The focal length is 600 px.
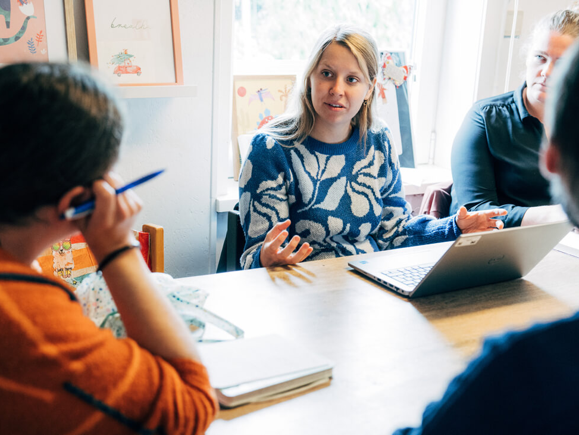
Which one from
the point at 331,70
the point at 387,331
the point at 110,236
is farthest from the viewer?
the point at 331,70

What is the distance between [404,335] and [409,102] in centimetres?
210

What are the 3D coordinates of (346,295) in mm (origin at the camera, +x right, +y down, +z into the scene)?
(126, 173, 1327)

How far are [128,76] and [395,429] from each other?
5.40ft

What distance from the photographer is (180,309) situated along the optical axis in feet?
3.45

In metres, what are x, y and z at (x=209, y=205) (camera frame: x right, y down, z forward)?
(-0.34, -0.05, 2.52)

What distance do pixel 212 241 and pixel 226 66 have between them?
736 millimetres

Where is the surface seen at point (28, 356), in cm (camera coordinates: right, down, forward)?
(-28, 15, 64)

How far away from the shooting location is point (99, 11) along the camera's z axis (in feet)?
6.67

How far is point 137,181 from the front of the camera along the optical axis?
30.9 inches

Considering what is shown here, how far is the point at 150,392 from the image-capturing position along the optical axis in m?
0.72

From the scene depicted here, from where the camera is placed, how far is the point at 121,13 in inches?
81.4

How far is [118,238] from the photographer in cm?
80

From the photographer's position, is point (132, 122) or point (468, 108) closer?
point (132, 122)

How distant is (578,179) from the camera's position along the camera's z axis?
57cm

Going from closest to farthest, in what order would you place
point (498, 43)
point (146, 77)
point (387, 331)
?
point (387, 331) → point (146, 77) → point (498, 43)

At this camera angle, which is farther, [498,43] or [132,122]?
[498,43]

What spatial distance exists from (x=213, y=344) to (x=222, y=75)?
1.67 m

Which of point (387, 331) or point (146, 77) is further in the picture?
point (146, 77)

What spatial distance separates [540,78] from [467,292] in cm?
103

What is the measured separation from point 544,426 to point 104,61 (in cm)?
188

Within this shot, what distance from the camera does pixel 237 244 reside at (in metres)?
1.93

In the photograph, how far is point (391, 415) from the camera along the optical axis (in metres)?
0.90
